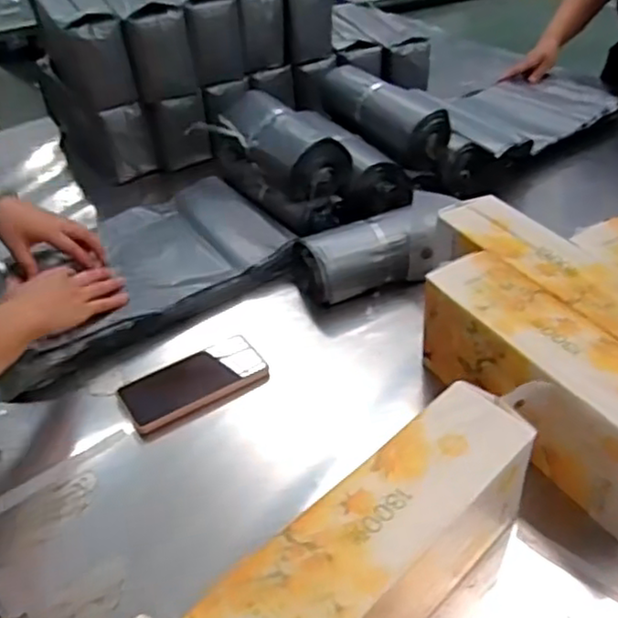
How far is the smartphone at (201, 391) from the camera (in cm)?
79.7
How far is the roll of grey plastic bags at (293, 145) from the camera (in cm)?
101.3
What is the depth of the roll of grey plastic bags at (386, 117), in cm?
107.0
